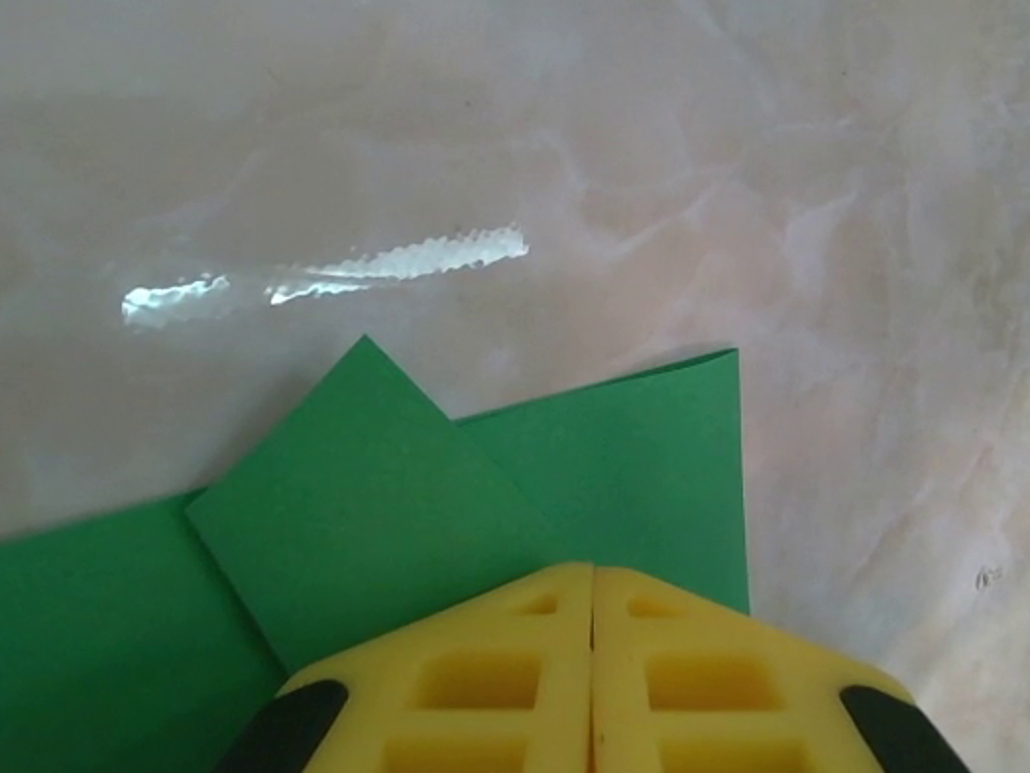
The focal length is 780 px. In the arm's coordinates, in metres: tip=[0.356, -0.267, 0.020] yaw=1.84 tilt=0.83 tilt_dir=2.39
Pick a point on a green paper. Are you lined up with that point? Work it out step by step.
Green paper: pixel (368, 516)
Spot straight below the gripper: (571, 593)
Error right in the picture ≈ -0.027 m
Error up in the picture ≈ 0.016 m
Picture right, in the arm's axes = (cos(yaw), sin(yaw)) = (cos(1.84), sin(1.84)) = (-0.266, 0.964)
Picture up, in the arm's axes = (-sin(yaw), cos(yaw)) = (-0.964, -0.266)
Move = error right × picture right + error up × picture up = -0.027 × (-0.266, 0.964) + 0.016 × (-0.964, -0.266) = (-0.008, -0.030) m
New position = tip + move = (0.356, -0.267) + (-0.008, -0.030) = (0.348, -0.297) m
Length of the move = √((-0.008)² + (-0.030)²) = 0.031 m
Lined up (within 0.02 m)? 0.031 ≥ 0.02, so no
